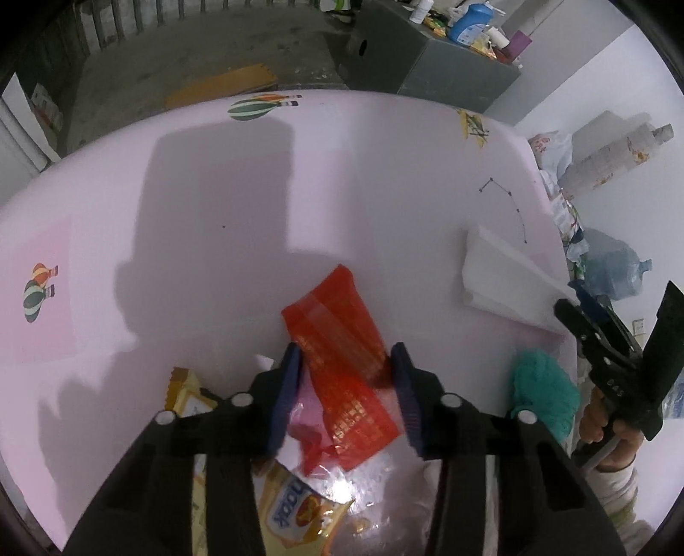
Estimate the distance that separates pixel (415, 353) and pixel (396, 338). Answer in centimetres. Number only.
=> 1.5
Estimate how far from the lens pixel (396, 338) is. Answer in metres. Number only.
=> 0.140
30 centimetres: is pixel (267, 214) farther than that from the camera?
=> No.
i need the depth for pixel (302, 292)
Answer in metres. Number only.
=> 0.131
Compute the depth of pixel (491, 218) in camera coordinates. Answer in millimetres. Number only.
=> 179
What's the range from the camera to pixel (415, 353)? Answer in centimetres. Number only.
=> 14.1
